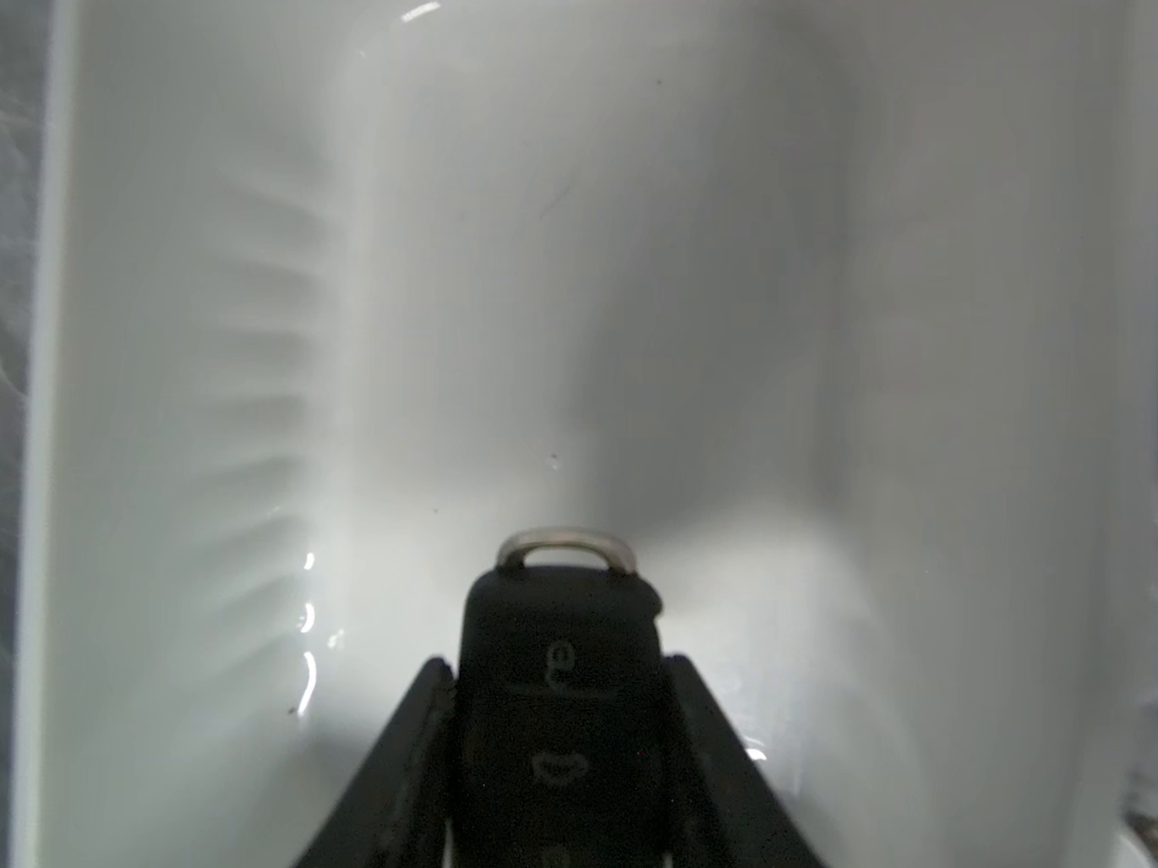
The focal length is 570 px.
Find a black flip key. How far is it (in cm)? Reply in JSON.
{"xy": [557, 805], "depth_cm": 7.4}
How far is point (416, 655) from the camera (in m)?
0.158
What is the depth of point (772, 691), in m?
0.137
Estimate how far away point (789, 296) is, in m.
0.135
